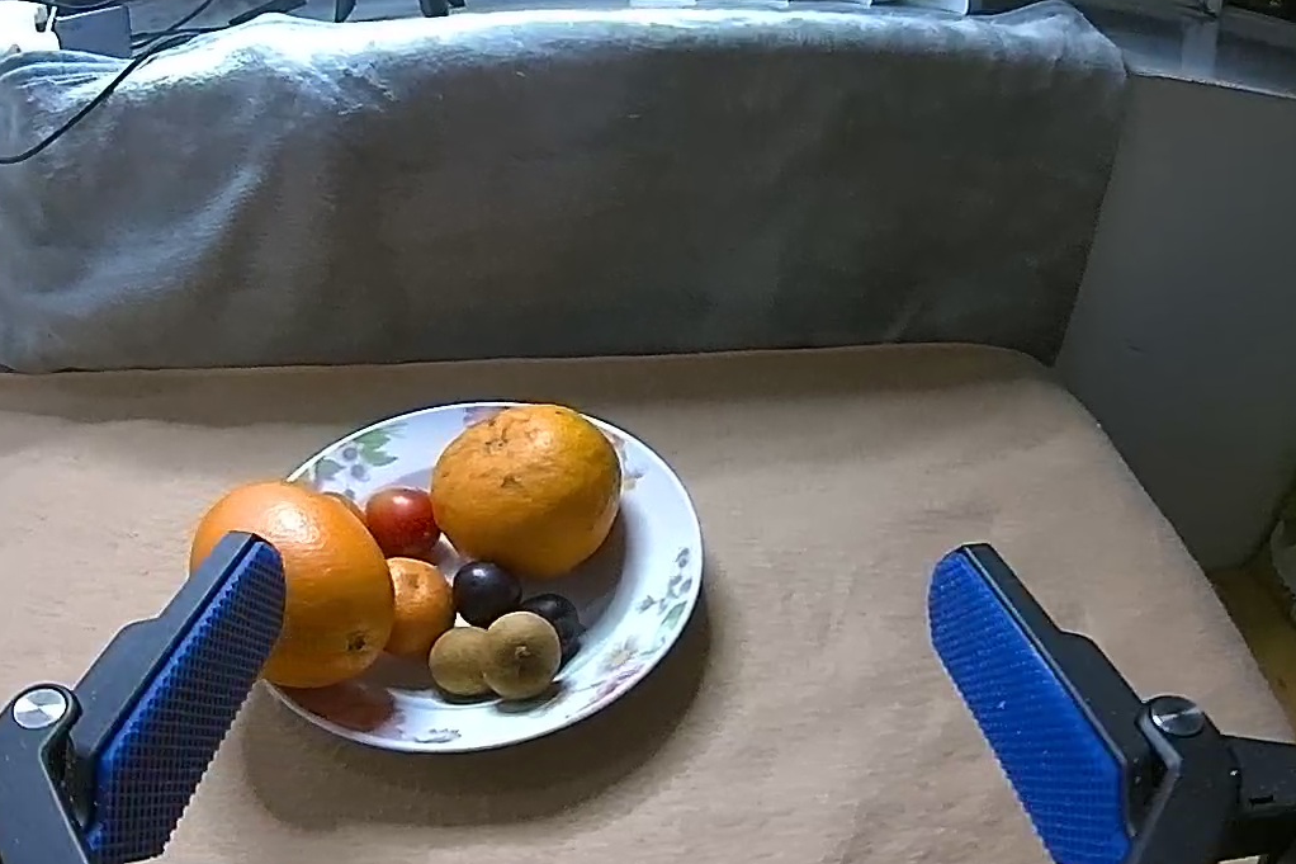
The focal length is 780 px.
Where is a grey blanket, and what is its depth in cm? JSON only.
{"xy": [471, 183], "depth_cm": 36.8}
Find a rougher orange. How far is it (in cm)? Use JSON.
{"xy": [528, 487], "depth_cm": 27.3}
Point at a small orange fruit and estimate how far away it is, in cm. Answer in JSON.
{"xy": [420, 604], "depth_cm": 26.0}
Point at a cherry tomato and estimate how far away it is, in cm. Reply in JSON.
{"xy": [403, 519], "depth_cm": 30.6}
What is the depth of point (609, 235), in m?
0.385
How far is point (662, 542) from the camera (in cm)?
29.1
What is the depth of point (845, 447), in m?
0.360
